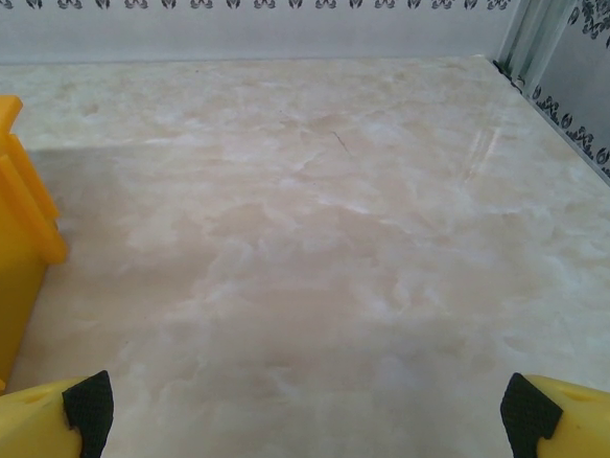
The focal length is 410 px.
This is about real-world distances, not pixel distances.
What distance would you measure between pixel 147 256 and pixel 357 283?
0.115 metres

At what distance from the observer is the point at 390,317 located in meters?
0.203

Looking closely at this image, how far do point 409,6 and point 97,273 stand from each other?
0.374m

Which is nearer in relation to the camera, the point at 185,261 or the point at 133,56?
the point at 185,261

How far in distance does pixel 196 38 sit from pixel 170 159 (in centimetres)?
18.4

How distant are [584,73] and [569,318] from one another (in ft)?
0.934

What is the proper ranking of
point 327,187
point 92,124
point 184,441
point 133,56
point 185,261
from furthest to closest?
1. point 133,56
2. point 92,124
3. point 327,187
4. point 185,261
5. point 184,441

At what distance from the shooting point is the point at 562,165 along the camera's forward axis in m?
0.299

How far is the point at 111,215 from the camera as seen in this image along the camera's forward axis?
0.801 ft

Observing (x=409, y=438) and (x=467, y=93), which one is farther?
(x=467, y=93)

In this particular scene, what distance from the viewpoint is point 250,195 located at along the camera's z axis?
0.861ft

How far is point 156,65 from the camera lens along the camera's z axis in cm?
38.3

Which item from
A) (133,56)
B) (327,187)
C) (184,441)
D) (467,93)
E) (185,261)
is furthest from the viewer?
(133,56)

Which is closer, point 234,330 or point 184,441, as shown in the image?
point 184,441

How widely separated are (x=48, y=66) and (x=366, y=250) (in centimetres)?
34.1

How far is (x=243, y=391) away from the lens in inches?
6.84

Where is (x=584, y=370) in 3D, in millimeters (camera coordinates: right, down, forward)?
(130, 66, 187)

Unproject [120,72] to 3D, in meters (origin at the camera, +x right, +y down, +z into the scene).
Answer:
(-0.166, -0.140, 0.371)

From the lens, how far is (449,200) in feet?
0.876

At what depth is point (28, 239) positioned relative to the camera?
19.6 cm

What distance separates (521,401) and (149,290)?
17.5 cm

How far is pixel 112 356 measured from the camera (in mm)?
182

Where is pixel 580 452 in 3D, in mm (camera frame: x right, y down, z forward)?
(48, 39, 69)
